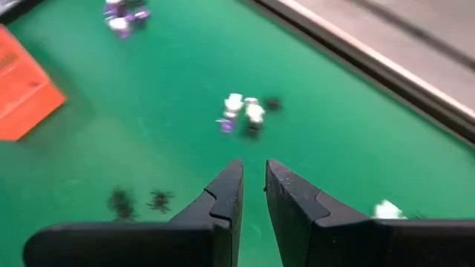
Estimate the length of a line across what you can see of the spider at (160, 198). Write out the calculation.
Physical span ≈ 2.2 cm
Edges: (158, 209), (162, 191)
Span in pixels = √((162 − 158)² + (209 − 191)²) = 18 px
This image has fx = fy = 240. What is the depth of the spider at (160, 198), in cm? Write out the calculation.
Distance = focal length × physical span / span in pixels = 240 × 2.2 / 18 = 29.3 cm
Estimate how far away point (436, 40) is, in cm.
134.4
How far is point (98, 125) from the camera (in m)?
0.35
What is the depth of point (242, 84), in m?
0.35
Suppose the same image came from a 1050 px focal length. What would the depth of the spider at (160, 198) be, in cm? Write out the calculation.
Distance = focal length × physical span / span in pixels = 1050 × 2.2 / 18 = 128.3 cm
